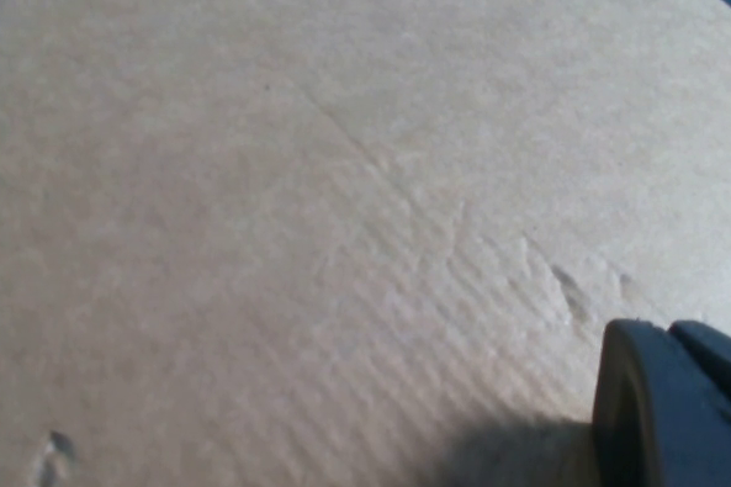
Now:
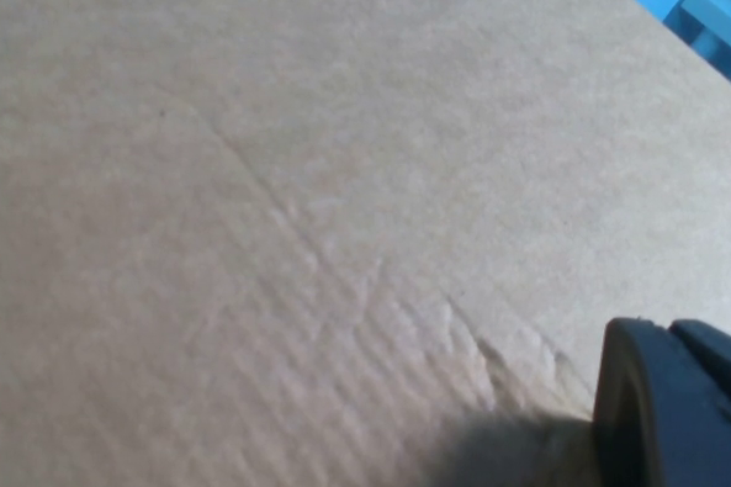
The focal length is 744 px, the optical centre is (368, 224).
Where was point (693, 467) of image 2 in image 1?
on the gripper
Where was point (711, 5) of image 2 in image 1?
out of view
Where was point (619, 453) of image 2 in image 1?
on the gripper
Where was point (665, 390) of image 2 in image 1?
on the gripper
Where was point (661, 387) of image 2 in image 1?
on the gripper
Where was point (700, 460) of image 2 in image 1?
on the gripper
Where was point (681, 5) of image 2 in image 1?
out of view
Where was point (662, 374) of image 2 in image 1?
on the gripper
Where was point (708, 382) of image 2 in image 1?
on the gripper
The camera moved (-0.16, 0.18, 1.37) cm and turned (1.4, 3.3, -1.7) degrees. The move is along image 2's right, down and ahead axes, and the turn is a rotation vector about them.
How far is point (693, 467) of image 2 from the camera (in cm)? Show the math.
Same point in image 1: it moves with the camera, so can't triangulate
Depth: about 7.7 cm
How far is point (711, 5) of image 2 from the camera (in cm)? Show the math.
Same point in image 1: out of view, so can't triangulate
Depth: about 119.5 cm
